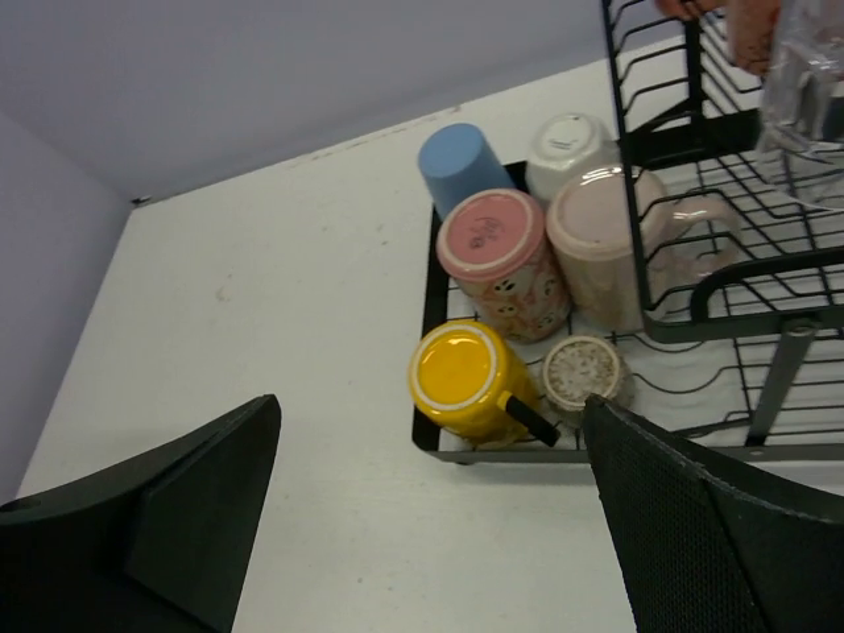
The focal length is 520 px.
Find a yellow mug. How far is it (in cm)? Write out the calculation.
Location: (472, 388)
Edges: (424, 337), (523, 436)
Apparent size = sqrt((523 - 424)^2 + (436 - 337)^2) = 140 px
Physical size ≈ 11.2 cm
Distance = focal length * physical size / apparent size = 520 * 11.2 / 140 = 41.6 cm
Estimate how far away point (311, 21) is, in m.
0.65
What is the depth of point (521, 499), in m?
0.44
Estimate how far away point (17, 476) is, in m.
0.77
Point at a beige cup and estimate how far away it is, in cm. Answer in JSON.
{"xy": [587, 224], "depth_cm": 35.7}
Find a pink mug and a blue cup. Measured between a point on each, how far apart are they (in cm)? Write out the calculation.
Pink mug: pixel (493, 249), depth ≈ 38.4 cm
Blue cup: pixel (458, 164), depth ≈ 42.2 cm
Offset in the image plane ≈ 7.9 cm
Depth offset = 42.2 - 38.4 = 3.8 cm
Distance = sqrt(offset in the image plane^2 + depth offset^2) = sqrt(7.9^2 + 3.8^2) = 8.8 cm
